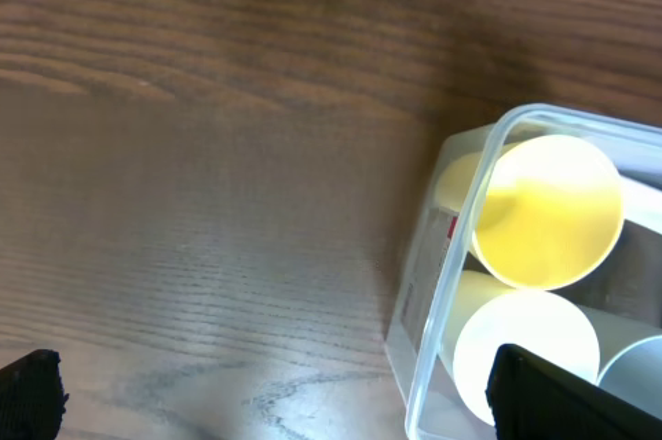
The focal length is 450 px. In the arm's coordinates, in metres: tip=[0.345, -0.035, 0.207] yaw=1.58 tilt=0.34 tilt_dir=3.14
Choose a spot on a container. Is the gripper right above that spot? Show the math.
Container: pixel (635, 288)
Where the gripper would land: (264, 225)
Offset right in the image ~ 0.264 m
Offset up in the image ~ -0.043 m
Image right, in the arm's axes = (cos(yaw), sin(yaw)) = (cos(1.58), sin(1.58)) = (-0.009, 1.000)
Image up, in the arm's axes = (-sin(yaw), cos(yaw)) = (-1.000, -0.009)
Move = offset right * image right + offset up * image up = 0.264 * (-0.009, 1.000) + (-0.043) * (-1.000, -0.009) = (0.041, 0.264) m
Target = tip + move = (0.345, -0.035) + (0.041, 0.264) = (0.386, 0.229) m
Length of the move = sqrt(0.041**2 + 0.264**2) = 0.267 m
Lined up (within 0.02 m)? 0.267 >= 0.02, so no
